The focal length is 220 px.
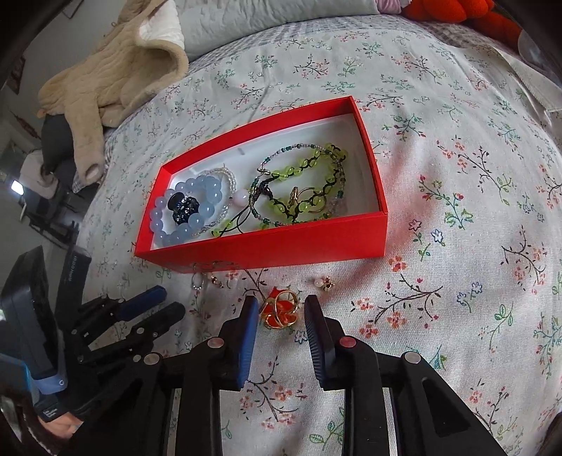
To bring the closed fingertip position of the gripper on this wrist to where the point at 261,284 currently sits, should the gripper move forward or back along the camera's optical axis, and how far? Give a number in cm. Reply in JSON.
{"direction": "forward", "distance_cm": 2.5}

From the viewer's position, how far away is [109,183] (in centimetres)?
39.3

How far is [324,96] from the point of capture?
0.213 meters

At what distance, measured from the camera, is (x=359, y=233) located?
0.323ft

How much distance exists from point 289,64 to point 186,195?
279 millimetres

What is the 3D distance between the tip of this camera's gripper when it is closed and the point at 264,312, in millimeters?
20

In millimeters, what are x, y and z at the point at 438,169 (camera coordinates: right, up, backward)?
(124, 62, -131)

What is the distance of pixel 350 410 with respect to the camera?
0.152 feet

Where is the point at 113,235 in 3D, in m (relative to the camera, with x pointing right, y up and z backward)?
(-0.274, 0.018, -0.276)

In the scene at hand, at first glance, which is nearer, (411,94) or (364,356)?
(364,356)

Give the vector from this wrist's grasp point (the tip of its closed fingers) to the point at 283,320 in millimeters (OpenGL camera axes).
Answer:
(0, -12, -8)

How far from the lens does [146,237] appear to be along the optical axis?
0.155 meters

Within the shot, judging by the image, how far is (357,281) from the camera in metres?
0.131

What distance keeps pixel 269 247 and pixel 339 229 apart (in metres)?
0.041

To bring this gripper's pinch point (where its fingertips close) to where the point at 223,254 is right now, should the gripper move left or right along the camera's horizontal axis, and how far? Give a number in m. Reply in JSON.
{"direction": "left", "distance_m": 0.038}

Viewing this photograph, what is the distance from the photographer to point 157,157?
305 mm

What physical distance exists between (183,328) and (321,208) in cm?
15.8

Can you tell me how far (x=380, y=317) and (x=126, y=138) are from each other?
0.699 metres

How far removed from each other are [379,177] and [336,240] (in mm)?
38

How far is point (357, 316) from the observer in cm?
12.5

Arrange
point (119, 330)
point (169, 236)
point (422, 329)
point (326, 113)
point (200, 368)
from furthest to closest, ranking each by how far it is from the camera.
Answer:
point (119, 330)
point (169, 236)
point (326, 113)
point (422, 329)
point (200, 368)

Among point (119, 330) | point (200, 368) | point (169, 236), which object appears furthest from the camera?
point (119, 330)

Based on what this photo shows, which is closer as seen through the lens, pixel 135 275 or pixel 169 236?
pixel 169 236

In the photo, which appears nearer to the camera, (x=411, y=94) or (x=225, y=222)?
(x=225, y=222)

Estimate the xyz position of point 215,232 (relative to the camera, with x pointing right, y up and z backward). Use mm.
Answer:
(-45, 10, -141)

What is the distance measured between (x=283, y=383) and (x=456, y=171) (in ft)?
0.677

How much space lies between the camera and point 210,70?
0.991 feet
